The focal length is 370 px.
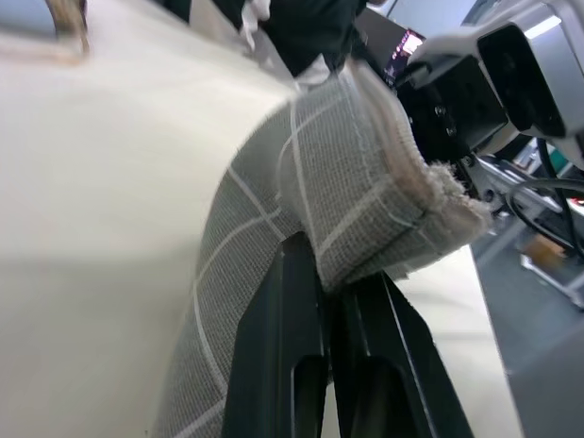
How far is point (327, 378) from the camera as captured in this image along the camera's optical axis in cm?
6.1

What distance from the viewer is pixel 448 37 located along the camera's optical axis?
0.578ft

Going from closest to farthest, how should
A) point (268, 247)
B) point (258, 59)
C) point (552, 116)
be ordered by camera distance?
point (268, 247) → point (552, 116) → point (258, 59)

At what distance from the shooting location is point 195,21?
777 mm

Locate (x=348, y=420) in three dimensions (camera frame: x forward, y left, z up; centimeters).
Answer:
(6.6, -1.0, -3.6)

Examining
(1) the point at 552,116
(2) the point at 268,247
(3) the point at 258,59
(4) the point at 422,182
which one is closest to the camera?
(4) the point at 422,182

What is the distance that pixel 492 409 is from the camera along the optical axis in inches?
10.13

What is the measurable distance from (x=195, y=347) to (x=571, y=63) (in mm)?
169

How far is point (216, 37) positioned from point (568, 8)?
0.77 meters

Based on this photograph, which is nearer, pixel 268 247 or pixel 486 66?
pixel 268 247

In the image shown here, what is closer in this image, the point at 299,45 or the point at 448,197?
the point at 448,197

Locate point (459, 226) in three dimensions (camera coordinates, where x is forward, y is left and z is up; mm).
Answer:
(64, -29, -1)

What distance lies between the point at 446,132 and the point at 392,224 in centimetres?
14.5

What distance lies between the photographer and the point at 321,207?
0.07 metres

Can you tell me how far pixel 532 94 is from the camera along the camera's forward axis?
155mm

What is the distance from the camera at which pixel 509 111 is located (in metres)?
0.17

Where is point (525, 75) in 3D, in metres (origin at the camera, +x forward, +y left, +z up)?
(0.151, -0.096, 0.059)

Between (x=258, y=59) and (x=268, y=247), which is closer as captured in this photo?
(x=268, y=247)

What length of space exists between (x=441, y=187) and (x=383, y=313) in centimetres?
2.3

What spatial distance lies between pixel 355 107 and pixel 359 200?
0.91 inches

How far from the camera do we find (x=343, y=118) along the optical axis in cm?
7.8

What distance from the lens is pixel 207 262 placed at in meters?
0.12

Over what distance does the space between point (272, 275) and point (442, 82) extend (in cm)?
15.3
